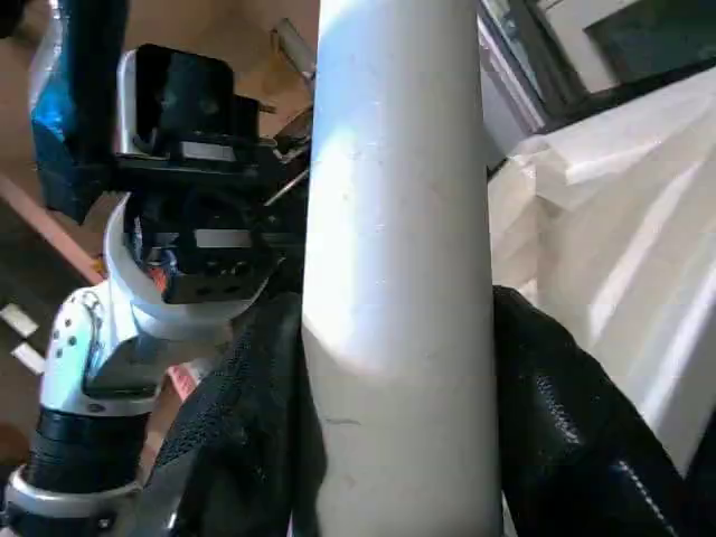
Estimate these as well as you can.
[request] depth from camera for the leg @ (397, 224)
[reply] 82 mm
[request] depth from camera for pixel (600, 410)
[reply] 66 mm
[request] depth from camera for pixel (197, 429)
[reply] 64 mm
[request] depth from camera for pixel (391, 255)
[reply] 81 mm
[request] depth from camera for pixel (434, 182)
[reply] 85 mm
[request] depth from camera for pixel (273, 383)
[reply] 74 mm
